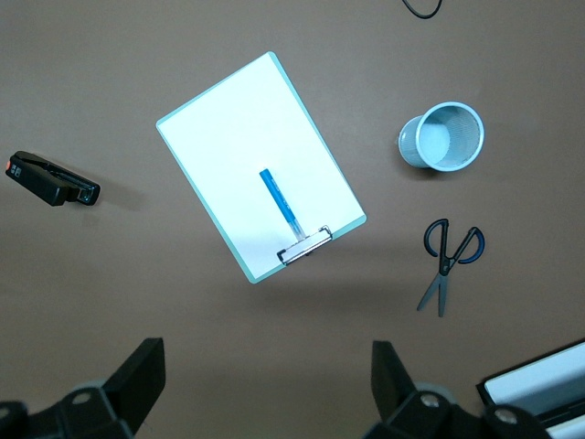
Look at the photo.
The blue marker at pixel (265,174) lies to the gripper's left.
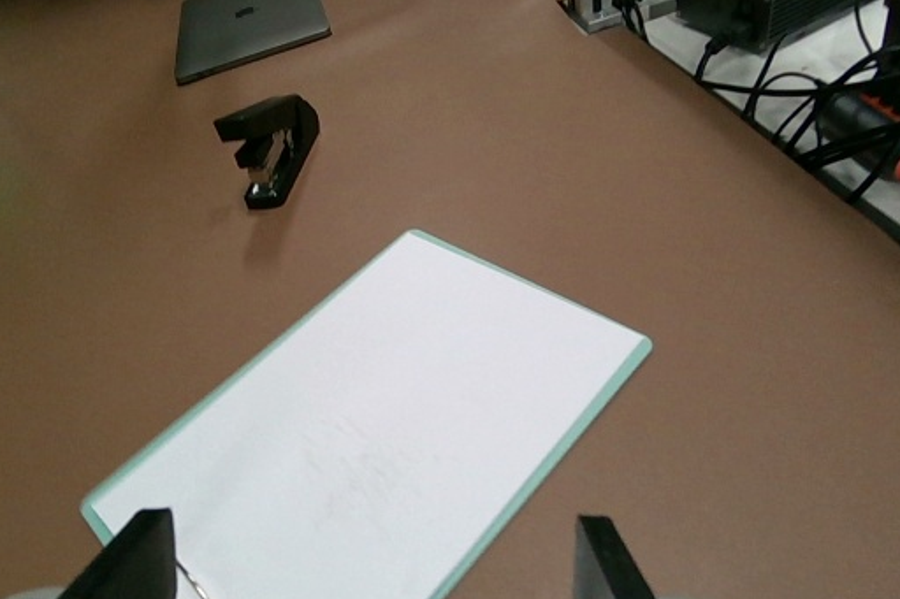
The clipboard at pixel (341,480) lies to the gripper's left.
